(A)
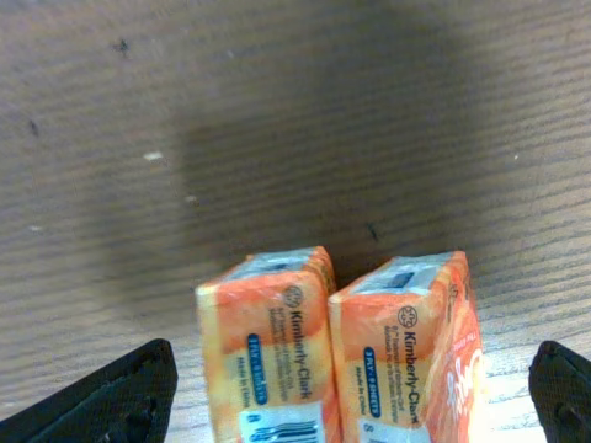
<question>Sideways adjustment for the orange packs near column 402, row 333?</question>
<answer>11 mm to the right.</answer>
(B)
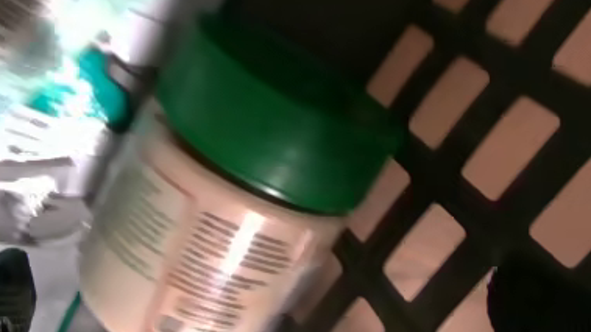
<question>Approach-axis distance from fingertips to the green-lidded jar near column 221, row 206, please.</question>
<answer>23 mm.</answer>
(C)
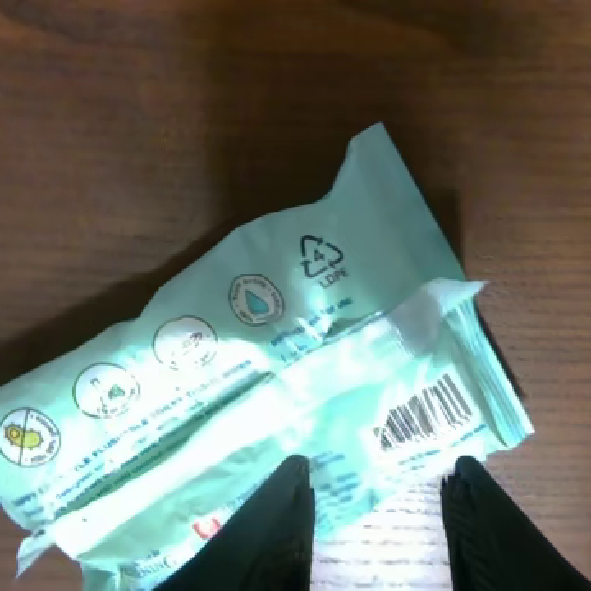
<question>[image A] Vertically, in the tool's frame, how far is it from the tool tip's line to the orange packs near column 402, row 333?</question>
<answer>19 mm up.</answer>
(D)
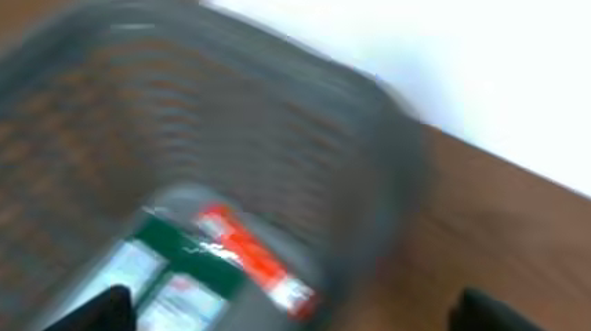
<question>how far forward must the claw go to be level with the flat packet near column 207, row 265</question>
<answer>308 mm.</answer>
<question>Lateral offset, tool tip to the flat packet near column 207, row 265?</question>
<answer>88 mm to the left.</answer>
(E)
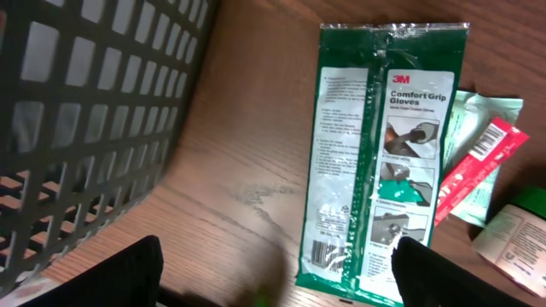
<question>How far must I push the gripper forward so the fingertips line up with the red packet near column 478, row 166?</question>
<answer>157 mm.</answer>
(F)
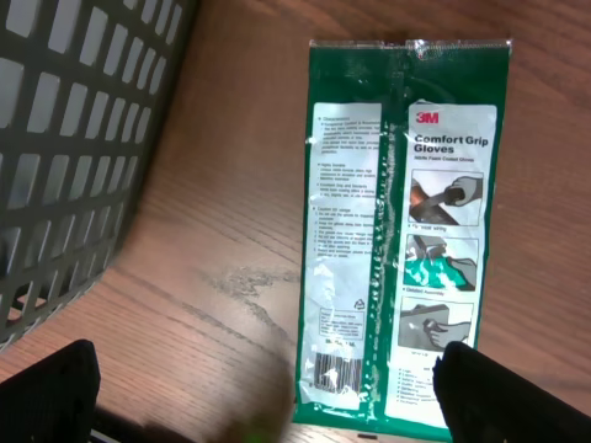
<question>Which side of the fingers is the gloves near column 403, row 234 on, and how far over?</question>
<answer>101 mm to the right.</answer>
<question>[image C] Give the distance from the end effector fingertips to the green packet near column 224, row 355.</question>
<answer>43 mm.</answer>
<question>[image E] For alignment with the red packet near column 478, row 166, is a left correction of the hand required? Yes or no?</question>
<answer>No.</answer>
